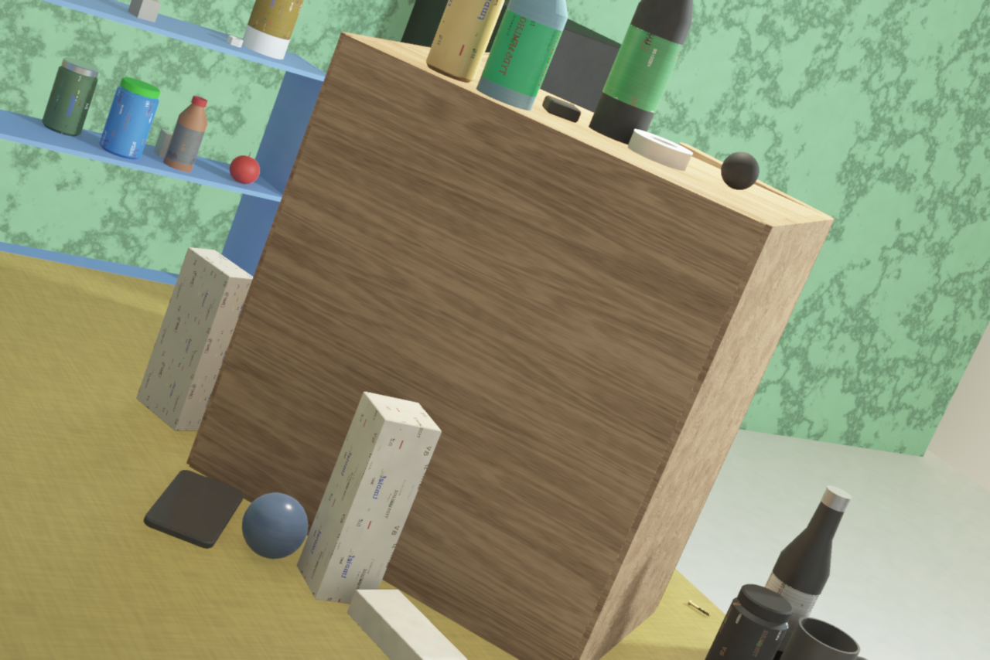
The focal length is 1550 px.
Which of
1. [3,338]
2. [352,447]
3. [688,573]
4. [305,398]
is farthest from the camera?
[688,573]

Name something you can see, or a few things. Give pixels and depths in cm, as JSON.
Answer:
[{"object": "plug", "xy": [561, 109], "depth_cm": 161.6}]

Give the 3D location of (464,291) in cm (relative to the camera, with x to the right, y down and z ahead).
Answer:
(-3.1, -3.9, 156.0)

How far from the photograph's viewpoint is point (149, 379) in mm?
1821

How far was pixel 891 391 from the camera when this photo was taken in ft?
21.111

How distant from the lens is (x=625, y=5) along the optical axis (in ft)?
15.895

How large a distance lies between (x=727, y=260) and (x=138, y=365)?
83.3 cm

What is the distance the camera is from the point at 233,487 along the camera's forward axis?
1.691 m

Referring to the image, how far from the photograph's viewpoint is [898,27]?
18.181 feet

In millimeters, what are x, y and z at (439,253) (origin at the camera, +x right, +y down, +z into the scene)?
(-56, -78, 1567)

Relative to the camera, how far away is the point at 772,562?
4.681 m

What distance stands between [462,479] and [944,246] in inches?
197.38

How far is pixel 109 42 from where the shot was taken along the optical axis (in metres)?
4.003

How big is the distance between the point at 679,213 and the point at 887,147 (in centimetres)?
454.2

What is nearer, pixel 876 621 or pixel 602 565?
pixel 602 565

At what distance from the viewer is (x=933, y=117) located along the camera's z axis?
5.849m

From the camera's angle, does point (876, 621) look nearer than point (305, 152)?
No

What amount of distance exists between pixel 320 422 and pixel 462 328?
0.197 metres
